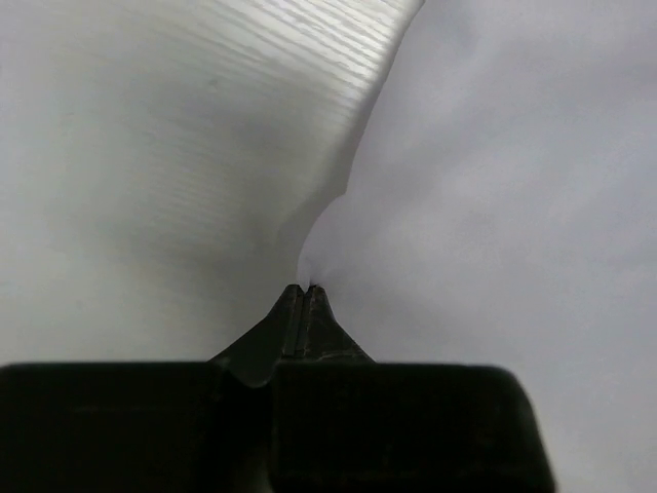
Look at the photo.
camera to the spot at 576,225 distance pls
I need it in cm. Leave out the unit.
16.0
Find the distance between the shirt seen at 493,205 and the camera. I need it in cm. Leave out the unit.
15.5
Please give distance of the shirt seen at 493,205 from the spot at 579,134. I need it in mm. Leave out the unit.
39
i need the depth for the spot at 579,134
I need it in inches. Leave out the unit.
5.7
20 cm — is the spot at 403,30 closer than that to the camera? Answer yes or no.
Yes.
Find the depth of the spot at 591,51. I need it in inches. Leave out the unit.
5.3
